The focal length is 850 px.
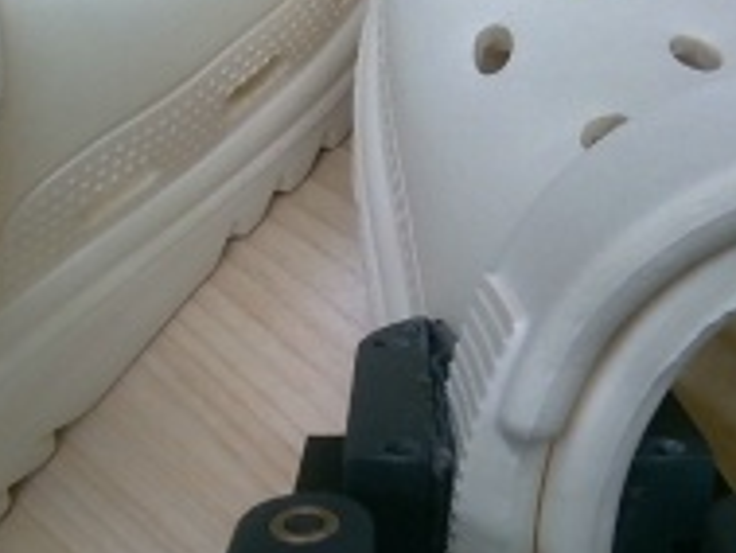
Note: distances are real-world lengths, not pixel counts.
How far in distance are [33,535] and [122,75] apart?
102mm

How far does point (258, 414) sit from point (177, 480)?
0.023m

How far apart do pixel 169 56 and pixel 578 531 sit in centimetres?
12.5

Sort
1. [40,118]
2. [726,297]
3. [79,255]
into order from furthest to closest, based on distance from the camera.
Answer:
[79,255] > [40,118] > [726,297]

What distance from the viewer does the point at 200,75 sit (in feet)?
0.563

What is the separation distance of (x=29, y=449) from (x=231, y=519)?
4.7cm

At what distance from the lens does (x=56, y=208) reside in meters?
0.163

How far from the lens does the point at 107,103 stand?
160 mm

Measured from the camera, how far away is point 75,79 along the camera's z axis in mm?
154

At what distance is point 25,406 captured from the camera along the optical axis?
0.586 feet

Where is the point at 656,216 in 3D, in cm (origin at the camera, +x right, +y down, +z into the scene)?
(2.4, -0.5, 6.9)

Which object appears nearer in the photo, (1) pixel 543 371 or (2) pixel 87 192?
(1) pixel 543 371

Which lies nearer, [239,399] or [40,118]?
[40,118]

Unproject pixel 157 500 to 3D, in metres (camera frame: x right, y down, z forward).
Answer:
(-0.046, 0.049, 0.185)

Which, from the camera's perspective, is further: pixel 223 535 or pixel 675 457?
pixel 223 535

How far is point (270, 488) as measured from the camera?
181mm

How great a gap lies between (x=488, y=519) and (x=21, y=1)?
0.117 m

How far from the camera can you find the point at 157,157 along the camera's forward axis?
175 millimetres

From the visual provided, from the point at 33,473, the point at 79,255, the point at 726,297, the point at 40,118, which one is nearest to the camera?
the point at 726,297

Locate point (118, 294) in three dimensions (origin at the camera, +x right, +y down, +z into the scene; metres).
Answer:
(-0.053, 0.004, 0.185)

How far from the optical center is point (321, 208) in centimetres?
20.8

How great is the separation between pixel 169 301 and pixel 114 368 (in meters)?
0.019

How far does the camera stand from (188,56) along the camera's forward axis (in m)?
0.168
